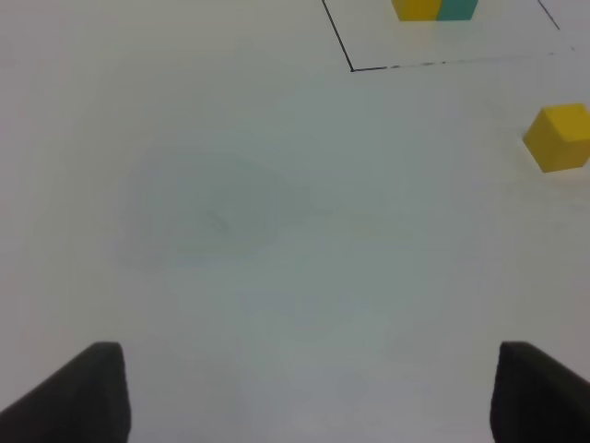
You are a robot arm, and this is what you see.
required lateral move for the yellow block at (558, 137): right
TCP to the yellow block at (558, 137) along tool axis: 328 mm
